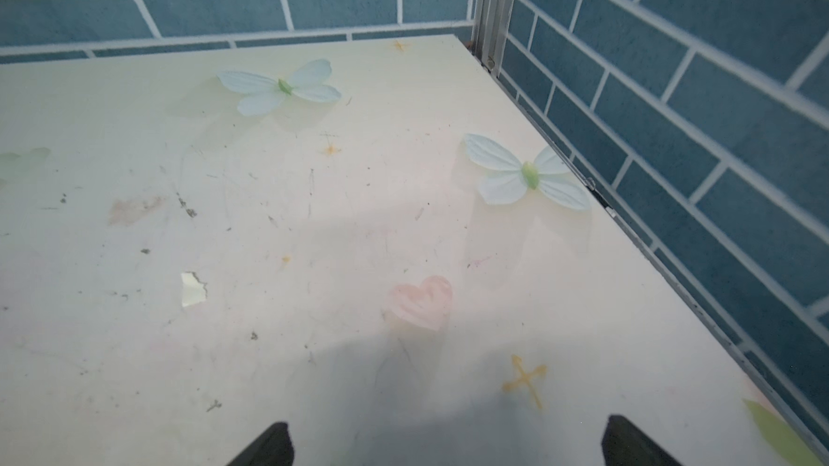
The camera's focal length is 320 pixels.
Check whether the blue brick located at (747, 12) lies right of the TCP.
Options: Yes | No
Yes
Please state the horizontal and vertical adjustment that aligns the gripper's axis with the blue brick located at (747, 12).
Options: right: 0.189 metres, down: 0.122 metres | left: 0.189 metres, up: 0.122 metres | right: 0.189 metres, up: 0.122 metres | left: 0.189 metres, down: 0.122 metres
right: 0.189 metres, up: 0.122 metres
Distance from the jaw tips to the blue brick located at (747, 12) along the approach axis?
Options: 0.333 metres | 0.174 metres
0.174 metres
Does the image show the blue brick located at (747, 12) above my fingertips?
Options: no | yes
yes
